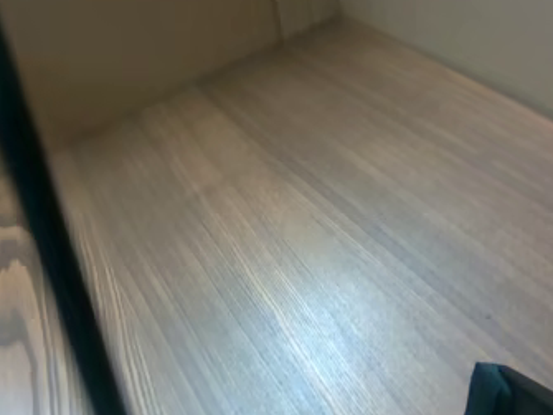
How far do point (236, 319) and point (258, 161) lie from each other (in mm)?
233

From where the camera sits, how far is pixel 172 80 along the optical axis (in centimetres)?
82.4

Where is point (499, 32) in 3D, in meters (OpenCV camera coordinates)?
(0.250, -0.198, 0.626)

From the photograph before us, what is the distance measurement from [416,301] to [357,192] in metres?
0.15

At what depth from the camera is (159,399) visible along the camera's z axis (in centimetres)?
46.6

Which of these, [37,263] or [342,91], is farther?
[342,91]

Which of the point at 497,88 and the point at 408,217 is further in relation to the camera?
the point at 497,88

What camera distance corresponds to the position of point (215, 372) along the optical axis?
0.47 m

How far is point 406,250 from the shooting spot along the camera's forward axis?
52.8 centimetres

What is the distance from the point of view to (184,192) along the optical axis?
659 mm

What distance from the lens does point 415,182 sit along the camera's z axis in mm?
591

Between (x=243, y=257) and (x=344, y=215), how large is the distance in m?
0.12

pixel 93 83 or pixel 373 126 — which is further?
pixel 93 83

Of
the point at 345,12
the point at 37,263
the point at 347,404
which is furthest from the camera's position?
the point at 345,12

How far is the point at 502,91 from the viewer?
26.22 inches

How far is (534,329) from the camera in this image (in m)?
0.45

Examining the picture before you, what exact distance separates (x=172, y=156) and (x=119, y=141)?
0.11 metres

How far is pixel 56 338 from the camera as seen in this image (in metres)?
0.54

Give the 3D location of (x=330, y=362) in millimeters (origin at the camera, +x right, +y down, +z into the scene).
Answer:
(44, 130, 460)

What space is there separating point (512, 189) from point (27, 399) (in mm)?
516

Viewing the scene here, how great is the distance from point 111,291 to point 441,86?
478 mm

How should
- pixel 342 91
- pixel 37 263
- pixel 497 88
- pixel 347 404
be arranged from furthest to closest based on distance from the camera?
pixel 342 91 > pixel 497 88 > pixel 37 263 > pixel 347 404

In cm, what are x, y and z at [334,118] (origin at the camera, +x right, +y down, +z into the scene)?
(7.3, -11.6, 70.2)
